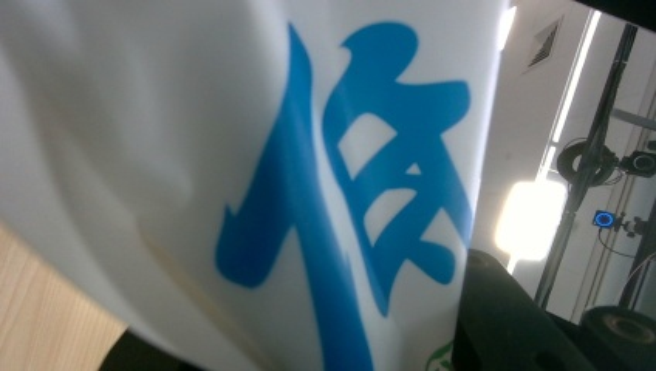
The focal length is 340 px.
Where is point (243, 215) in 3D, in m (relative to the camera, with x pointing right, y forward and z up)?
(-0.015, 0.060, -0.005)

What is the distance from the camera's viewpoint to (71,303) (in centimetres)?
23.2

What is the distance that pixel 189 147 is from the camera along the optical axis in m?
0.059

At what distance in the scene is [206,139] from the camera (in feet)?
0.193

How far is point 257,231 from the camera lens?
6.0 cm

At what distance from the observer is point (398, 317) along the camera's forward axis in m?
0.067

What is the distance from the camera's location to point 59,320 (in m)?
0.224

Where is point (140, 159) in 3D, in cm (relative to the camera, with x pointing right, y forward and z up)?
(-3.2, 5.7, 0.4)

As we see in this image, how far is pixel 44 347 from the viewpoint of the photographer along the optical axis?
216 mm

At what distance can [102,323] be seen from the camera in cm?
28.1

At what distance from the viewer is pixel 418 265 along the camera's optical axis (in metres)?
0.066

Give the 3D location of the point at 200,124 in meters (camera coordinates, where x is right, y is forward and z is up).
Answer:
(-0.022, 0.059, 0.011)
